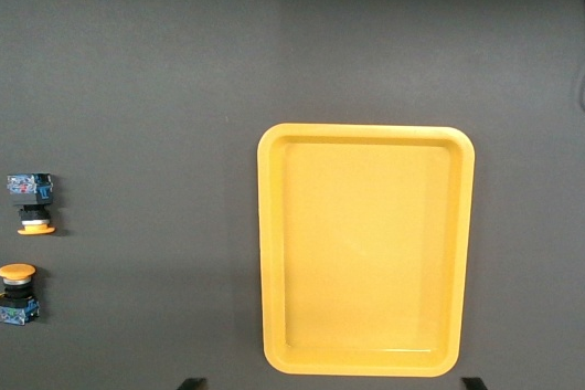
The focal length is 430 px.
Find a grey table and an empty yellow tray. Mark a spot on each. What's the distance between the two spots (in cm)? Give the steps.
Grey table: pixel (130, 87), depth ≈ 53.4 cm
Empty yellow tray: pixel (275, 253), depth ≈ 55.7 cm
Gap in the image plane ≈ 27.5 cm
Depth gap = 55.7 - 53.4 = 2.3 cm
Straight-line distance = sqrt(gap in the image plane^2 + depth gap^2) = sqrt(27.5^2 + 2.3^2) = 27.6 cm
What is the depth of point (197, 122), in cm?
54.2
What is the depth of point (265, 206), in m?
0.536
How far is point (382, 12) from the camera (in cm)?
51.0
